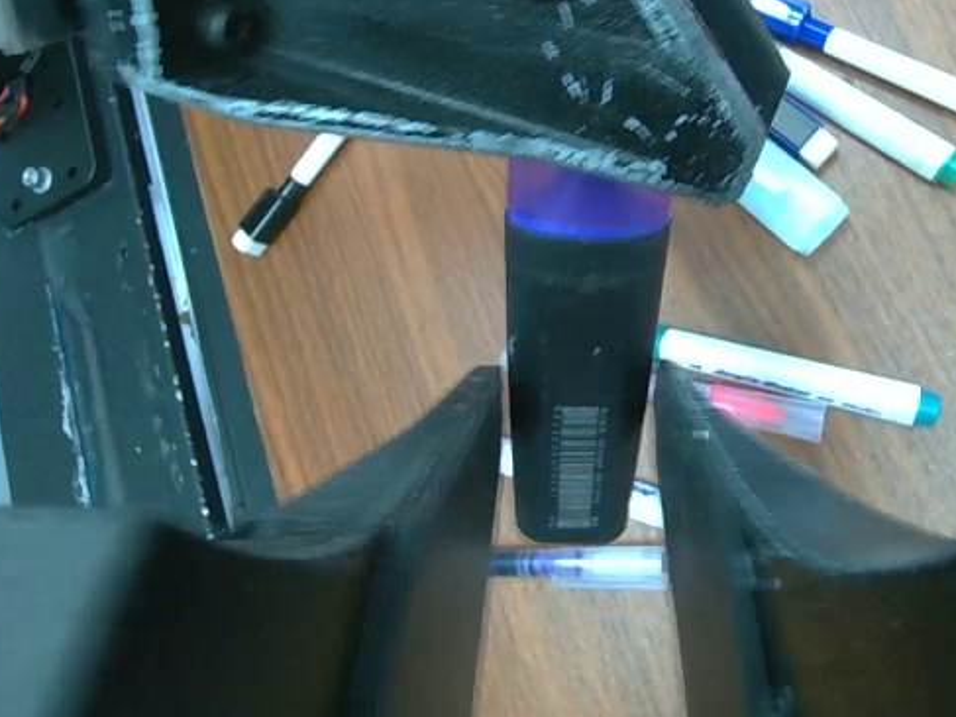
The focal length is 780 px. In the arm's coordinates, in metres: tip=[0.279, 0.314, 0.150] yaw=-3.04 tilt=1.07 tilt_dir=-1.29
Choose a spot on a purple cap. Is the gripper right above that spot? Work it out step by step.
Purple cap: at (552, 199)
Spot straight below the gripper: (575, 382)
Gap right in the picture ≈ 0.010 m (as if seen from straight overhead; perspective puts the point's pixel left of the landing spot)
Gap up in the picture ≈ 0.025 m
Picture right, in the arm's axes = (cos(yaw), sin(yaw)) = (cos(-3.04), sin(-3.04)) = (-0.995, -0.101)
Picture up, in the arm's axes = (-sin(yaw), cos(yaw)) = (0.101, -0.995)
Move = gap right · picture right + gap up · picture up = 0.010 · (-0.995, -0.101) + 0.025 · (0.101, -0.995) = (-0.007, -0.026) m
New position = tip + move = (0.279, 0.314) + (-0.007, -0.026) = (0.272, 0.288) m
Distance to move = √((-0.007)² + (-0.026)²) = 0.027 m
Lined up (within 0.02 m)? 0.027 ≥ 0.02, so no
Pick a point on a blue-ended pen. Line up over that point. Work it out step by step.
Blue-ended pen: at (788, 16)
Spot straight below the gripper: (575, 382)
Gap right in the picture ≈ 0.038 m
Gap up in the picture ≈ 0.131 m
Picture right, in the arm's axes = (cos(yaw), sin(yaw)) = (cos(-3.04), sin(-3.04)) = (-0.995, -0.101)
Picture up, in the arm's axes = (-sin(yaw), cos(yaw)) = (0.101, -0.995)
Move = gap right · picture right + gap up · picture up = 0.038 · (-0.995, -0.101) + 0.131 · (0.101, -0.995) = (-0.025, -0.134) m
New position = tip + move = (0.279, 0.314) + (-0.025, -0.134) = (0.254, 0.180) m
Distance to move = √((-0.025)² + (-0.134)²) = 0.136 m
Already lined up (within 0.02 m)? 0.136 ≥ 0.02, so no
